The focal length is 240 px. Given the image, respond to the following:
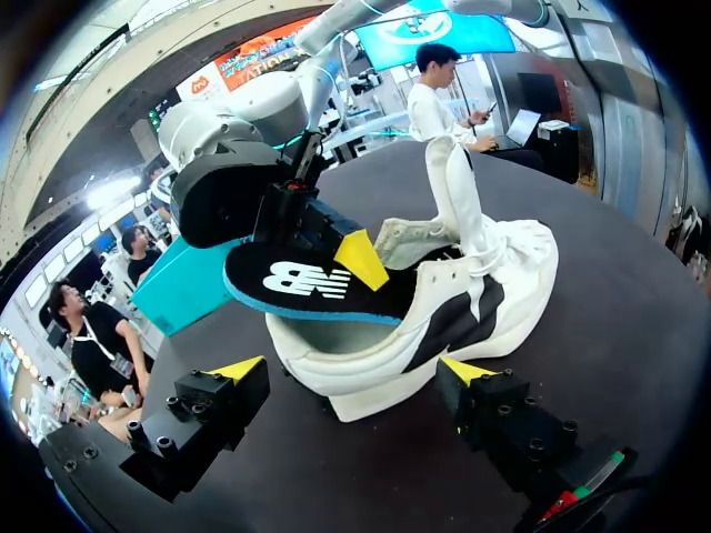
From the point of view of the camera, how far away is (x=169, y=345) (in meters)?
0.400

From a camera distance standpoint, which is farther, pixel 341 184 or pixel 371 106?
pixel 371 106

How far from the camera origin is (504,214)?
0.997 feet

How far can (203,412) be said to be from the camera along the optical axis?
5.2 cm

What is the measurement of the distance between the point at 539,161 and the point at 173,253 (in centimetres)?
162.2

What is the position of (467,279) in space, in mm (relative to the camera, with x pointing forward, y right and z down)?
(143, 76, 5)

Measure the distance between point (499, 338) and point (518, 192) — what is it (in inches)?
12.51

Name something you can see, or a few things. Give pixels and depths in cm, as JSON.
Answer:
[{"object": "shoe", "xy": [468, 294], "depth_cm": 14.5}]

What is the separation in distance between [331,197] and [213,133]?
490 mm

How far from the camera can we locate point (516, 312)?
15.3cm

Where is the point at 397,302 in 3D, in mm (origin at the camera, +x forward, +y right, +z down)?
(153, 29, 20)

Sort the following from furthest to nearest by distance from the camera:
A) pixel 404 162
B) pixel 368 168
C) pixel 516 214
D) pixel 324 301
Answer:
pixel 368 168 → pixel 404 162 → pixel 516 214 → pixel 324 301

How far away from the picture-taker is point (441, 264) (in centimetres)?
13.8

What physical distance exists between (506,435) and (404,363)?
10.0 centimetres

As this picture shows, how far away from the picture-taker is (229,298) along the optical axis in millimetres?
426

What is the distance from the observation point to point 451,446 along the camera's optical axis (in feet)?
0.433

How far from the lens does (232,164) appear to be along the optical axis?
0.132 metres

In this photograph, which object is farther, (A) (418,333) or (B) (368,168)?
(B) (368,168)
